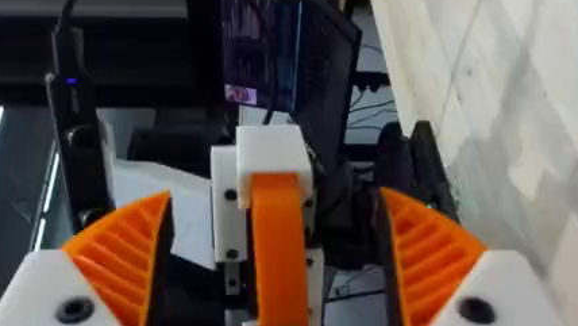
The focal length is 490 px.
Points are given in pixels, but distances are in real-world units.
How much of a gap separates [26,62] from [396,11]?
3.32 m

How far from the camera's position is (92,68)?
3.28m

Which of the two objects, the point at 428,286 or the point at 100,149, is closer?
the point at 428,286

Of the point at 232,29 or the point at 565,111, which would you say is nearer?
the point at 565,111

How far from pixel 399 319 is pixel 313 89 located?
3.358 feet

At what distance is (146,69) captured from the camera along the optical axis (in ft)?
10.83

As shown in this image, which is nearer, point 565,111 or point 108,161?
point 565,111

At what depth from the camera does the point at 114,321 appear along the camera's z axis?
13.4 centimetres

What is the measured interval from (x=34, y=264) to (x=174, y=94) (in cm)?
331.0

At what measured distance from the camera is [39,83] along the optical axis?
3187 mm

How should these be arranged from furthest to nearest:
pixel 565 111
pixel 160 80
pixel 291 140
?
pixel 160 80
pixel 565 111
pixel 291 140

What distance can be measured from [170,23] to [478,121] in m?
3.44

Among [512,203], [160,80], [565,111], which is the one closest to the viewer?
[565,111]

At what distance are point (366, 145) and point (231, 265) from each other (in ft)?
7.42

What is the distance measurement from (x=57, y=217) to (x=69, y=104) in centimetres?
294.5

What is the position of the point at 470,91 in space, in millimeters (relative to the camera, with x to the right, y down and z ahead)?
(143, -57, 402)

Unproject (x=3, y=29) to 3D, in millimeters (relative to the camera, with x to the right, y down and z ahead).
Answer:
(-2032, -953, 3426)

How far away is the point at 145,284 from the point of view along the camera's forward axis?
154 millimetres

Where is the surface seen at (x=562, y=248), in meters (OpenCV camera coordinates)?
(0.153, 0.048, 0.285)

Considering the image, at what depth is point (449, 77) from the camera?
445 millimetres

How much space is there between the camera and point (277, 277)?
0.636ft

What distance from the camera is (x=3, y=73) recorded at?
3.21m

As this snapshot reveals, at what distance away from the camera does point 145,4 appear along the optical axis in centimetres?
338.0
